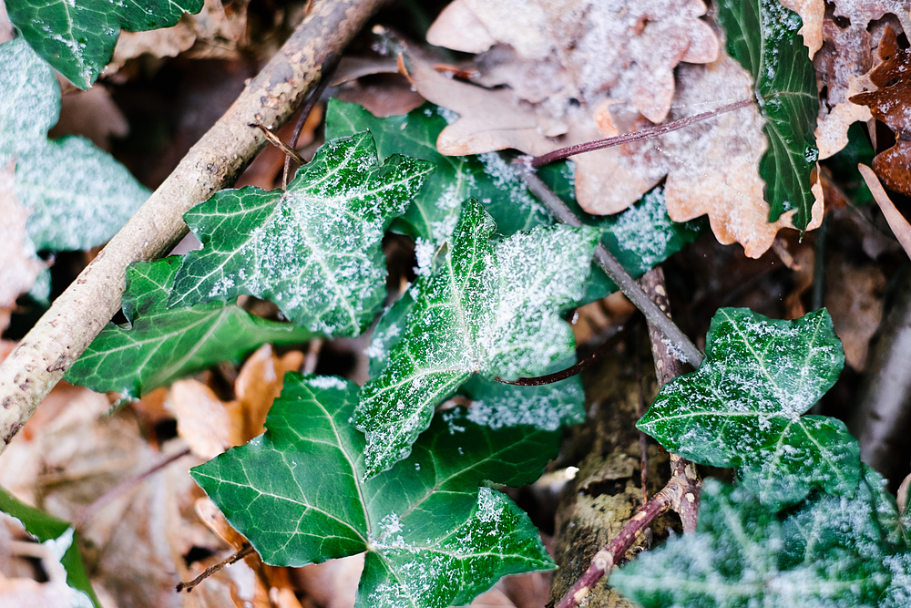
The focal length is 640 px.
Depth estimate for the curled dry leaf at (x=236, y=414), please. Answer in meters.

approximately 0.125 meters

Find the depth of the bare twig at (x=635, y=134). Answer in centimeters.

approximately 9.9 centimeters

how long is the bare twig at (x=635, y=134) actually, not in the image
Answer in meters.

approximately 0.037 meters

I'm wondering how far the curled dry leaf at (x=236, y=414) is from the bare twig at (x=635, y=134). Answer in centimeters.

approximately 8.9 centimeters

